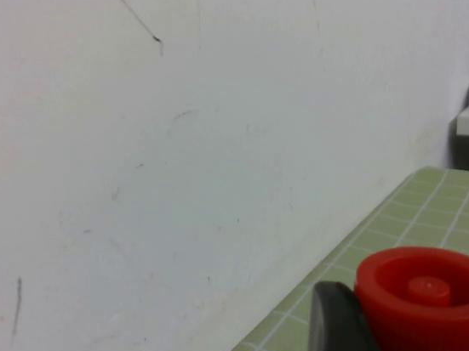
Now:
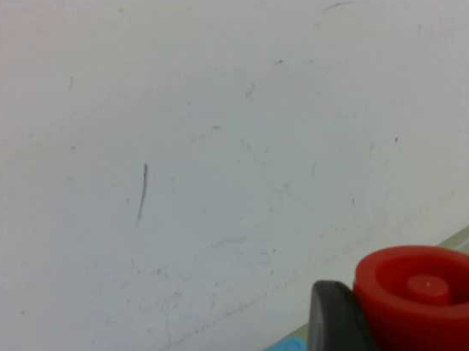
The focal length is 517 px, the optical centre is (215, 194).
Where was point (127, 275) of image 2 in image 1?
out of view
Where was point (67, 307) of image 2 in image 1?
out of view
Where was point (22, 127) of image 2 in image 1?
out of view
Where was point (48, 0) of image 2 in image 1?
out of view
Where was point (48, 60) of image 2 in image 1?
out of view
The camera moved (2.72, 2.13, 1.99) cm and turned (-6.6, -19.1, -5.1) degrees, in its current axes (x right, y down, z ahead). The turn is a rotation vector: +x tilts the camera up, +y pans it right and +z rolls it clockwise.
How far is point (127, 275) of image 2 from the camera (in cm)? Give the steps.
Match in image 1: out of view, so can't triangulate
Estimated depth ≈ 28.5 cm
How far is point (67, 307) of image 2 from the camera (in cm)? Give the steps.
Match in image 1: out of view, so can't triangulate
Estimated depth ≈ 27.1 cm
